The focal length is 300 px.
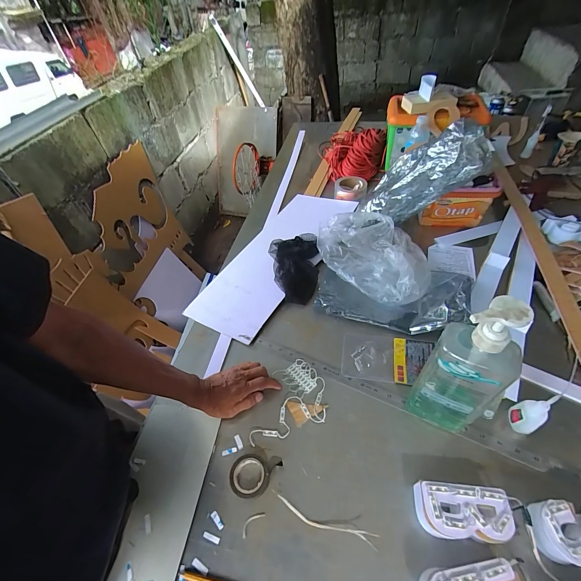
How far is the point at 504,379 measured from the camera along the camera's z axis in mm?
353

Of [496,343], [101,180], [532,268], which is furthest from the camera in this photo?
[101,180]

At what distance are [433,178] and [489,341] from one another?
1.541ft

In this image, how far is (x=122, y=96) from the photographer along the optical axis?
1.24 m

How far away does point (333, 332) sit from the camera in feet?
2.10

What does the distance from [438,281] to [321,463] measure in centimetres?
45.7

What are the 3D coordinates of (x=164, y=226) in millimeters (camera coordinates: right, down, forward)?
(-677, -342, 1582)

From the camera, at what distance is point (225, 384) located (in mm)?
535

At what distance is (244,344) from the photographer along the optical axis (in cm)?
64.0

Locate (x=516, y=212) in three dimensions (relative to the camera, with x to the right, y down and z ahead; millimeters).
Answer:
(641, -223, 839)

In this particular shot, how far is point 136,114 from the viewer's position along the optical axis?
1.32m

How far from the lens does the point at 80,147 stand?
3.556 feet

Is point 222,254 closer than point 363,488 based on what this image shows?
No

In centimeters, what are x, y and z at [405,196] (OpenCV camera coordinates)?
(28.3, -23.2, 72.9)

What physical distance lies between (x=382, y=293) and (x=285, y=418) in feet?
1.08

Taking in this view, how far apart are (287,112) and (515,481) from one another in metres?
2.06

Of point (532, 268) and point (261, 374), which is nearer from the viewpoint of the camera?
point (261, 374)

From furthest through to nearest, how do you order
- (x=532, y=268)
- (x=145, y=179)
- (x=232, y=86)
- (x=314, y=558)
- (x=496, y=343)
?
1. (x=232, y=86)
2. (x=145, y=179)
3. (x=532, y=268)
4. (x=314, y=558)
5. (x=496, y=343)

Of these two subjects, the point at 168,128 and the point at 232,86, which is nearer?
the point at 168,128

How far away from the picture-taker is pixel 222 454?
50.2 centimetres

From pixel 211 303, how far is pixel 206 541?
0.45 m

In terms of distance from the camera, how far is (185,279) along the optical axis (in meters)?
1.65

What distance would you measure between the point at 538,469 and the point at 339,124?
4.543 feet
